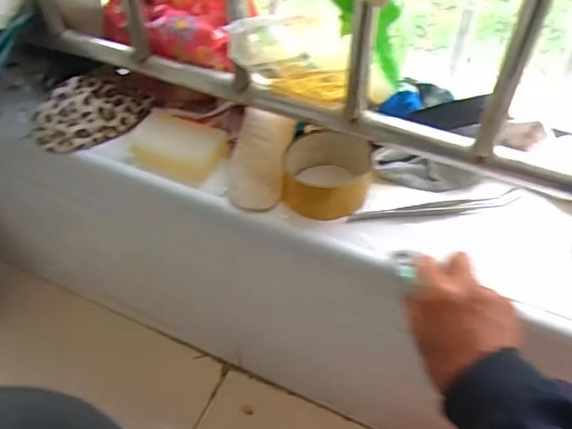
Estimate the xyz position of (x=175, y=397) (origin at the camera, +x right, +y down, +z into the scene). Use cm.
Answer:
(-24.8, 41.0, 117.9)

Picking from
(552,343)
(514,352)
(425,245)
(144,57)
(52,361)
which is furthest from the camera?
(52,361)

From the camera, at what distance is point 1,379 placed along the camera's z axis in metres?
0.997

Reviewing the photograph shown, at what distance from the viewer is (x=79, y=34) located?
65.4 centimetres

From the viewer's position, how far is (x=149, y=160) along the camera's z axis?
0.610 meters

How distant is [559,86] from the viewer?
0.625 m

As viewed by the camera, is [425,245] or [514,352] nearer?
[514,352]

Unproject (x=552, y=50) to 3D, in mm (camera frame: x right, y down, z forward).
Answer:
(297, -182, 611)

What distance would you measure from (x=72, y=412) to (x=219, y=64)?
1.496 feet

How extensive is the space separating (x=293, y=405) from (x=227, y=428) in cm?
10.6

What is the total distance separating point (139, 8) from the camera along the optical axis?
568 millimetres

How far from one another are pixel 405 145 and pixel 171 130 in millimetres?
270

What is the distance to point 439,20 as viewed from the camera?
64.6cm

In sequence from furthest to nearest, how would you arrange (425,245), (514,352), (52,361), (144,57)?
(52,361) > (144,57) > (425,245) > (514,352)

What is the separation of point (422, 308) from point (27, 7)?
0.545 meters

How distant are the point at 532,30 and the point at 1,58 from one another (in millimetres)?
561

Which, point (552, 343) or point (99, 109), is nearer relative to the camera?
point (552, 343)

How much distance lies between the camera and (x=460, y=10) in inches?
25.04

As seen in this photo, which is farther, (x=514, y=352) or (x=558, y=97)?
(x=558, y=97)

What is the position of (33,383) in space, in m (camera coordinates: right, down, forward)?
(-0.504, 0.337, 1.054)

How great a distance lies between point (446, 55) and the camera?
668mm

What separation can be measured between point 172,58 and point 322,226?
9.76 inches

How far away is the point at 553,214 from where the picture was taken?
53.3cm
